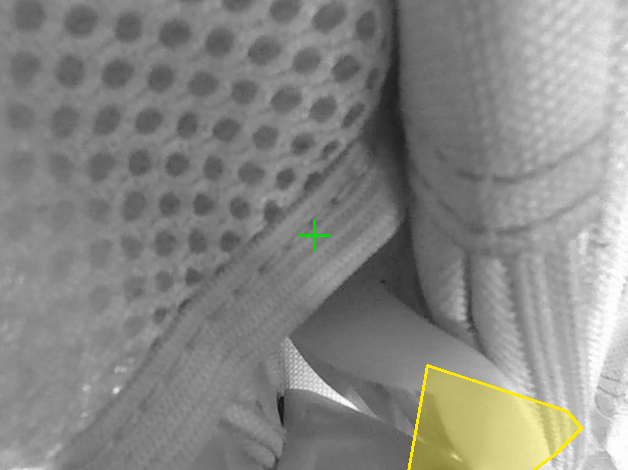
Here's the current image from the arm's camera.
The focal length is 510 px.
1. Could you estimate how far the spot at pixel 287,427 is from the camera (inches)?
~3.0 inches.
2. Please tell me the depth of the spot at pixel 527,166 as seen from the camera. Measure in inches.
~2.3 inches.
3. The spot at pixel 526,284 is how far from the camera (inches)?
~2.6 inches.
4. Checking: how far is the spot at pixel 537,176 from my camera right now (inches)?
~2.3 inches.
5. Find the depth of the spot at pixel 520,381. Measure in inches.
~2.9 inches.
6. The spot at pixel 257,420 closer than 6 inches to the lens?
Yep.
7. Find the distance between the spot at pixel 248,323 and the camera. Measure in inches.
~2.5 inches.
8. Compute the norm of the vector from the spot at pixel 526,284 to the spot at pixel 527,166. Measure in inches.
~0.6 inches.
